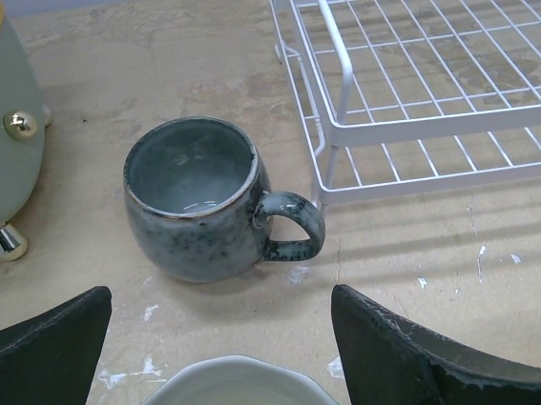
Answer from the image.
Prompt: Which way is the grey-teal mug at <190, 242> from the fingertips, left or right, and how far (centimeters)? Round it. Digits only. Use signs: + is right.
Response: -2

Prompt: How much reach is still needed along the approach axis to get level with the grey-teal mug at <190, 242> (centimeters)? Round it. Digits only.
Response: 5

